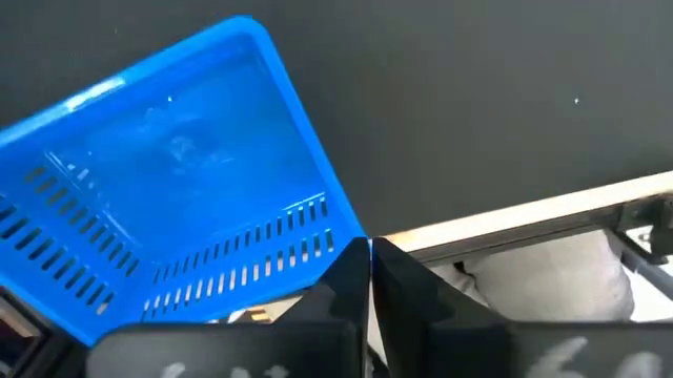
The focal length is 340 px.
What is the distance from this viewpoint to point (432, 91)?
194 millimetres

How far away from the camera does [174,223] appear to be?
0.762ft

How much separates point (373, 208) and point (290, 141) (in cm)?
7.6

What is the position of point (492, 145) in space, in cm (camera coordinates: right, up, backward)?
(9.8, 3.0, -21.8)

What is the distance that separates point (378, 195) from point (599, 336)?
0.198 metres

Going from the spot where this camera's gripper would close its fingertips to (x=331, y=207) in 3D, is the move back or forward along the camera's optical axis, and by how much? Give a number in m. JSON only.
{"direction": "forward", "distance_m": 0.114}

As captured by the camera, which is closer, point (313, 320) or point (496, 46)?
point (313, 320)

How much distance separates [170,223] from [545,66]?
253mm

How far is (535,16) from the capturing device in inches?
6.92

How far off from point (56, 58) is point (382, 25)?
0.538ft

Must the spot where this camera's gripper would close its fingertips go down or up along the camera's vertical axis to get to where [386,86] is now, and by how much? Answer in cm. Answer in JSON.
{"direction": "up", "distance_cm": 7.8}

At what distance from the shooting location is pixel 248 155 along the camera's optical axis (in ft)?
0.683

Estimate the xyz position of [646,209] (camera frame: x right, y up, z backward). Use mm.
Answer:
(232, -13, -255)

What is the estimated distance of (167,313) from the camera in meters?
0.220

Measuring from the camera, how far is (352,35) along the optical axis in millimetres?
174

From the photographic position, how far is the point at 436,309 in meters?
0.061

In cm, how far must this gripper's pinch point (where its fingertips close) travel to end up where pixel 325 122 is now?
11.0

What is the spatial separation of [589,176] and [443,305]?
237mm

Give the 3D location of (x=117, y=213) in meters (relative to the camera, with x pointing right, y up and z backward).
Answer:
(-0.147, -0.014, -0.224)

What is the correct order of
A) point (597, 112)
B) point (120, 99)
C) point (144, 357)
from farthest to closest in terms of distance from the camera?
point (597, 112) → point (120, 99) → point (144, 357)

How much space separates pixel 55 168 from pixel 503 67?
0.269m

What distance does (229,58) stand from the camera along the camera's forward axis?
6.90 inches

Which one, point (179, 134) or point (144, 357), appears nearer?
point (144, 357)

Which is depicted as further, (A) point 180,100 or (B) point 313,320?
(A) point 180,100

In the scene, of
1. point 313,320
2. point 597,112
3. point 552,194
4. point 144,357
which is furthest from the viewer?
point 552,194

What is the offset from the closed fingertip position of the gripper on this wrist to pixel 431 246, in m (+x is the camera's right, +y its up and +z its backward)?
(0.062, -0.023, -0.155)

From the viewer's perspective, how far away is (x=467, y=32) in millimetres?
177
